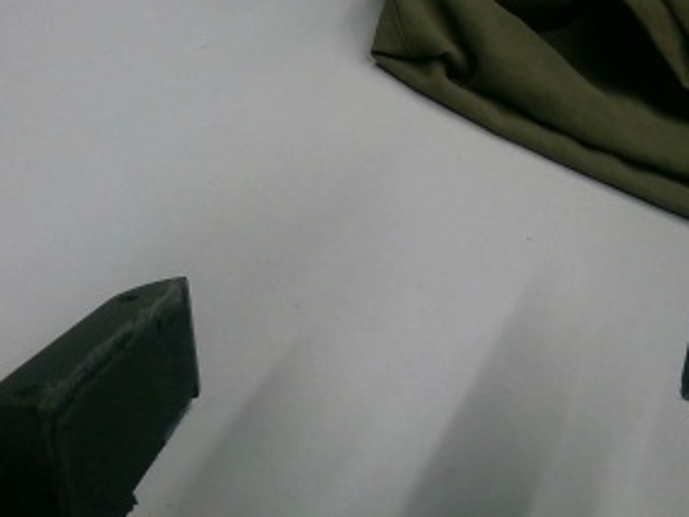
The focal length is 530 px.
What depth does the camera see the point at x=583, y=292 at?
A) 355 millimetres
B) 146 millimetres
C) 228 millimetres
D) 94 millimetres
B
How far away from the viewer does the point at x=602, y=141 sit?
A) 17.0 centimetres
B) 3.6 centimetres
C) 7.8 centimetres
A
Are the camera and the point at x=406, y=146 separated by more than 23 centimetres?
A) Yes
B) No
B
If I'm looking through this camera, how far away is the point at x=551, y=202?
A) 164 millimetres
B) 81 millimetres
A
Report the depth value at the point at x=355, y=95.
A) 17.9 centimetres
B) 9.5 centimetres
A
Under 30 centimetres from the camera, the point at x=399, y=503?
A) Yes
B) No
A
